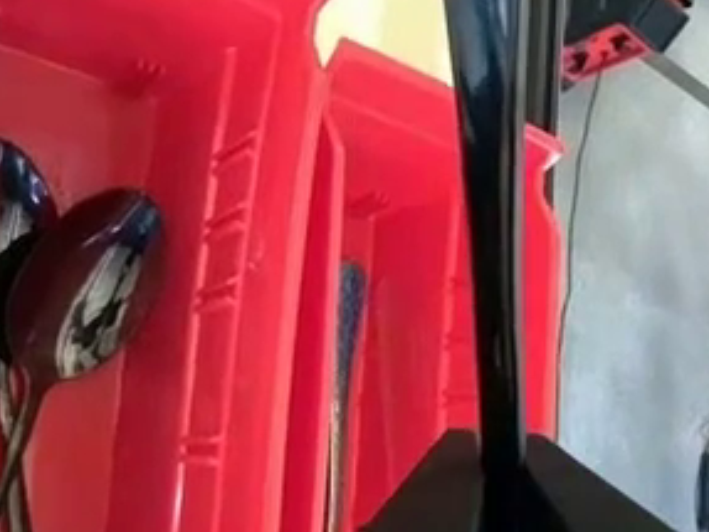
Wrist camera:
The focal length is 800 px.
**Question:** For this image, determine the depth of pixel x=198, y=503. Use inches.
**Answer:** Its depth is about 9.2 in.

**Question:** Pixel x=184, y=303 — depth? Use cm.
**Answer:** 26.4 cm or so.

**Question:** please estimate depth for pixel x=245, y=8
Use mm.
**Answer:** About 254 mm from the camera.

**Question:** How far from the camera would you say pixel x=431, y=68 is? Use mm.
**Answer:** Pixel x=431, y=68 sits about 414 mm away.

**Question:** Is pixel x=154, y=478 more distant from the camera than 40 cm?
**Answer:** No

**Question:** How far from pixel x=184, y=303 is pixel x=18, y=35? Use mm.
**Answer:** That's roughly 105 mm.

